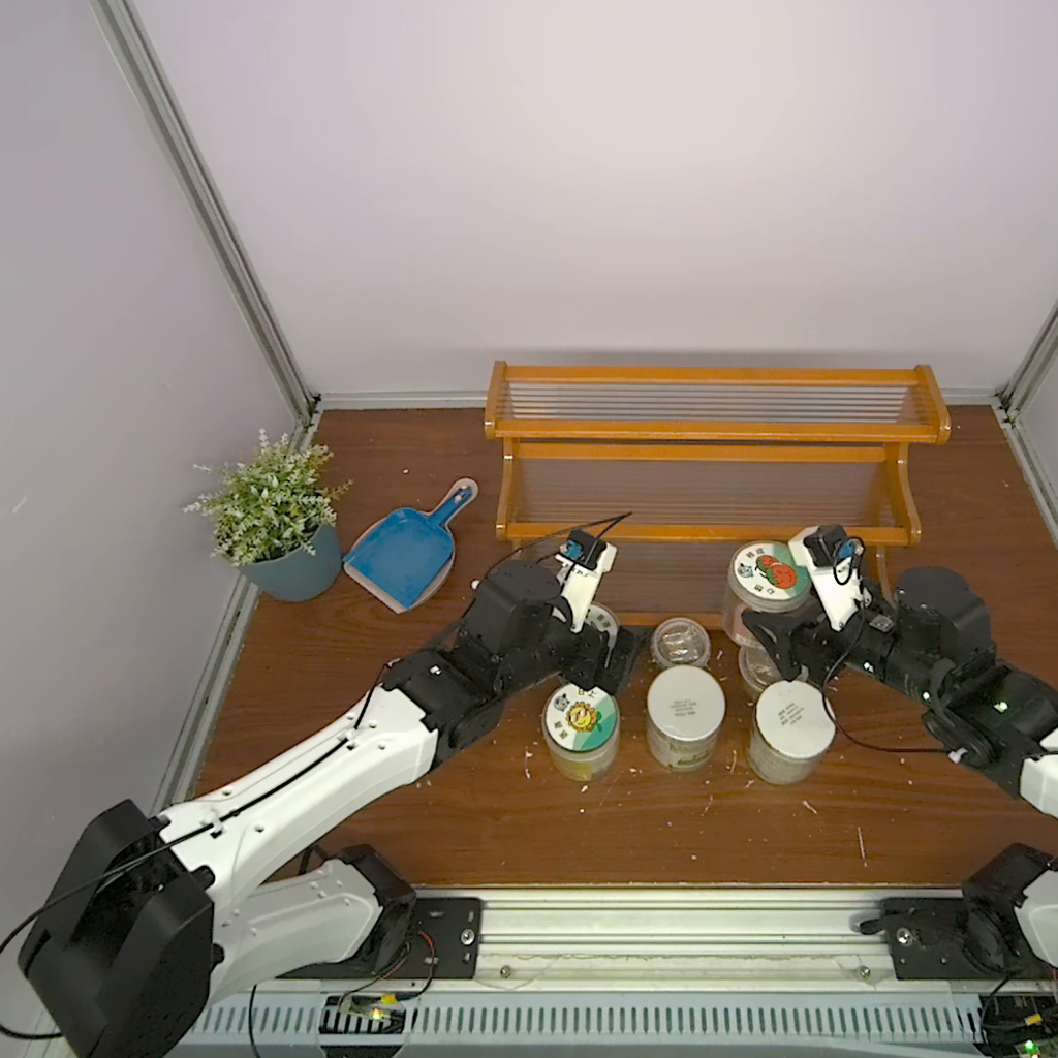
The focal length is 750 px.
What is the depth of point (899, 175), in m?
0.98
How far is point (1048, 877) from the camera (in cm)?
64.4
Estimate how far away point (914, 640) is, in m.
0.60
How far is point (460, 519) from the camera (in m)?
1.07
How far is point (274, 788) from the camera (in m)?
0.48
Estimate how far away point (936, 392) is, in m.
0.81
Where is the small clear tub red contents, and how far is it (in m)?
(678, 641), 0.894 m
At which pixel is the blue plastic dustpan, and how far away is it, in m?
(403, 556), 1.048 m
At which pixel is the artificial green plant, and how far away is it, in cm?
(270, 502), 89.0 cm
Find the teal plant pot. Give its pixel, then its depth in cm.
(304, 573), 91.5 cm
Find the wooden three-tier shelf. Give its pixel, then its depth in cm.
(639, 460), 95.9 cm
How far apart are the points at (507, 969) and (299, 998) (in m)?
0.20
